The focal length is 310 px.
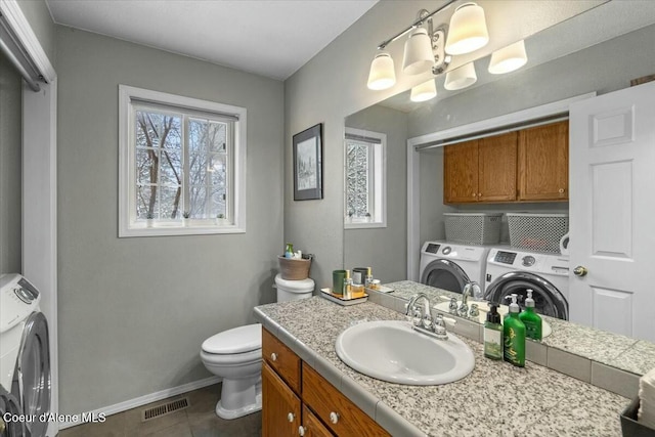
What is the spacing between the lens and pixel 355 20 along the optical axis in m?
1.81

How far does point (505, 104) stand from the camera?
1.11 m

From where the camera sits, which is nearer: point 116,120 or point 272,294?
point 116,120

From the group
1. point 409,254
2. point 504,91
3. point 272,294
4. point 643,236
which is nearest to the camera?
point 643,236

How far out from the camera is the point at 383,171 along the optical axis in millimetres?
1648

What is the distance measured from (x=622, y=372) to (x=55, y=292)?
2536 millimetres

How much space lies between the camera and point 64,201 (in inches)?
72.6

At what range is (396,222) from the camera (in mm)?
1575

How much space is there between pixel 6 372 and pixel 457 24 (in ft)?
6.87

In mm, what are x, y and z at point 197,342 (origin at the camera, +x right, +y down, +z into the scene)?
(-959, 910, 2271)

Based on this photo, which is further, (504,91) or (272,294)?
(272,294)

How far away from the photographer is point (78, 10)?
171 cm

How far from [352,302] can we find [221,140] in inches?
65.1

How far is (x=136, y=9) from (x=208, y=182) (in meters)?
1.12

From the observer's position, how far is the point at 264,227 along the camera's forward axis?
2535 mm

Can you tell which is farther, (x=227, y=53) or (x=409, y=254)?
(x=227, y=53)

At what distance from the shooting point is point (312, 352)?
1054 mm

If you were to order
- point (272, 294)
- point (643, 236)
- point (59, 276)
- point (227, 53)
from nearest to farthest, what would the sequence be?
point (643, 236), point (59, 276), point (227, 53), point (272, 294)

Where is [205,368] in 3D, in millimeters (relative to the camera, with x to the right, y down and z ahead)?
(-908, 1117, 2295)

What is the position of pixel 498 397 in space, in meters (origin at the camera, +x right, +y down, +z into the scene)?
(0.43, 0.45, 0.78)

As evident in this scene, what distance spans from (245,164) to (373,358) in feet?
5.80

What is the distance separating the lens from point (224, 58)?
2242 mm

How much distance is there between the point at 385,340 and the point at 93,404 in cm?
196
